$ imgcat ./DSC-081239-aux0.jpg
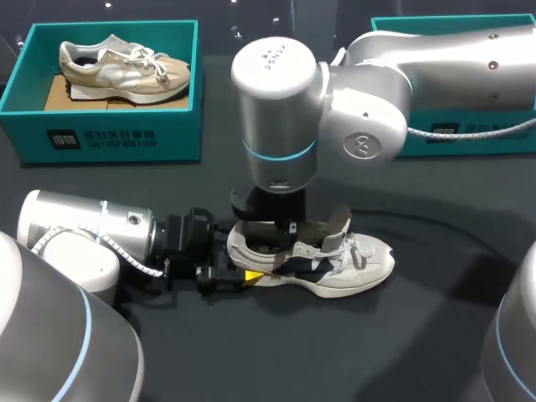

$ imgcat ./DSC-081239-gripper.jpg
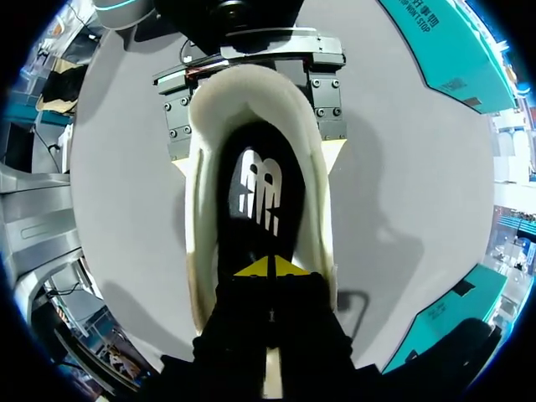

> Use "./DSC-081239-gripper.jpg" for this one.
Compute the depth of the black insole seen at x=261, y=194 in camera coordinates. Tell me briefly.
I'd estimate 12.5 centimetres.
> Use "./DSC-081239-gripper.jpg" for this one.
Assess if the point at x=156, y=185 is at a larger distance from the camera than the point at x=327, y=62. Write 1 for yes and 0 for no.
1
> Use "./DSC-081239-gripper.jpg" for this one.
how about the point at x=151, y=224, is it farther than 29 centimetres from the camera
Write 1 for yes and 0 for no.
0
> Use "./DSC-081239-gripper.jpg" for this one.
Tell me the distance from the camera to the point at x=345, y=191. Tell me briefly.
I'd estimate 16.7 centimetres.
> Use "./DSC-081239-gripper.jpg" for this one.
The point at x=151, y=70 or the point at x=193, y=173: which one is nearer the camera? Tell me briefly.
The point at x=193, y=173 sits closer.
